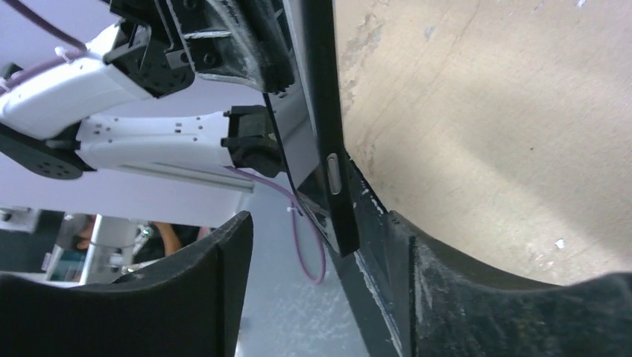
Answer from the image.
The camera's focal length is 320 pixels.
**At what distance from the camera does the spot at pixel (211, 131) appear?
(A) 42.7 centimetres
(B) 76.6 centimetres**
A

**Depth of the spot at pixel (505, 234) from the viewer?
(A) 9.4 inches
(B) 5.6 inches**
A

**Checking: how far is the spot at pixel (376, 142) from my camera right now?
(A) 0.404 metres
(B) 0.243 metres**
A

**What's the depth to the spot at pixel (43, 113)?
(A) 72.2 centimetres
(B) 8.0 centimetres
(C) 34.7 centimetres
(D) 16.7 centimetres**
C

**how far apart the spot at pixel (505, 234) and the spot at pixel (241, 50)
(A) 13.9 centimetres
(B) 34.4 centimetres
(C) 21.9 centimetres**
C

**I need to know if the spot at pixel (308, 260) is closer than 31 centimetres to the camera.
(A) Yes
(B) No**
B

